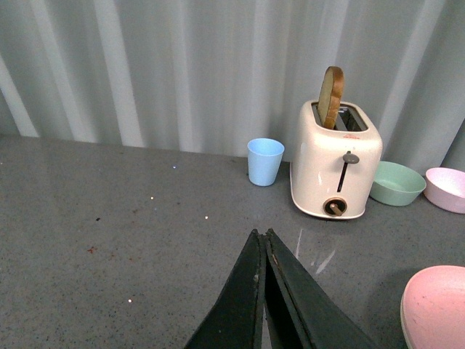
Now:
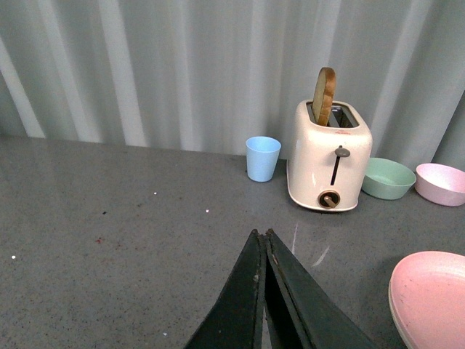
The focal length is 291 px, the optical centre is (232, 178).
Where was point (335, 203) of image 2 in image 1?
[341, 210]
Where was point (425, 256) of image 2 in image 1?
[439, 270]
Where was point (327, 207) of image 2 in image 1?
[333, 215]
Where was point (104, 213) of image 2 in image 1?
[97, 219]
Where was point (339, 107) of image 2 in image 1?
[346, 108]
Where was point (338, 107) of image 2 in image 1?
[345, 108]
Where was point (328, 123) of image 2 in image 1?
[335, 126]
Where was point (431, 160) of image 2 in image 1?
[441, 164]
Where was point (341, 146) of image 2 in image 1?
[349, 152]
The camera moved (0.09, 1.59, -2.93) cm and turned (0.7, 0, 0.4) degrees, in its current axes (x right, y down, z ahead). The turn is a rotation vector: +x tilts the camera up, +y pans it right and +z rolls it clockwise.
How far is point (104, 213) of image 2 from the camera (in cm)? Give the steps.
Match in image 1: (97, 219)
Lens distortion: small
With the camera's turn undone = (97, 219) rotated by (-0.7, 0, -0.4) degrees = (97, 224)
Parallax in y = 224 - 213 = 11 px
Pixels from centre = 224 - 178 = 46 px
Depth = (focal length · move down - pixels from centre · move ahead) / parallax = (291 · 1.59 - 46 · (-2.93)) / 11 = (462.69 - (-134.78)) / 11 = 597.47 / 11 = 54.3 cm
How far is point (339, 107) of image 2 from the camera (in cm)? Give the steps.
Match in image 1: (346, 108)
Lens distortion: small
With the camera's turn undone = (346, 108) rotated by (-0.7, 0, -0.4) degrees = (345, 111)
Parallax in x = 345 - 339 = 6 px, too small to triangulate
Depth ≈ 63.4 cm
